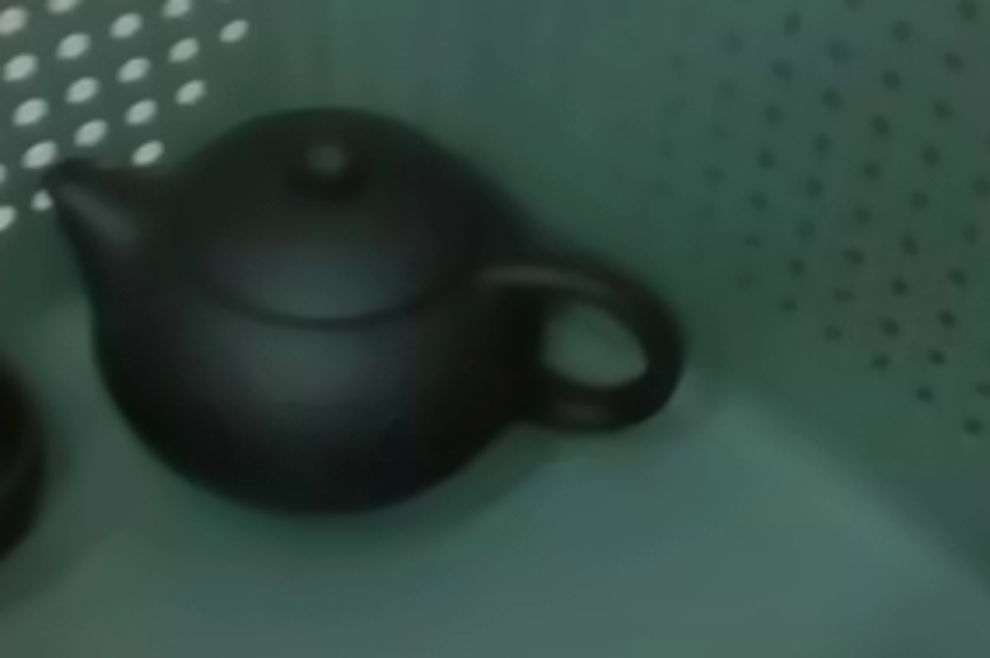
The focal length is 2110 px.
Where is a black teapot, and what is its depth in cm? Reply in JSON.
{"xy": [323, 302], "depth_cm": 37.1}
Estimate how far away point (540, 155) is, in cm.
41.7
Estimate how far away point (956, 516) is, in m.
0.385
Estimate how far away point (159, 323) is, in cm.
37.5
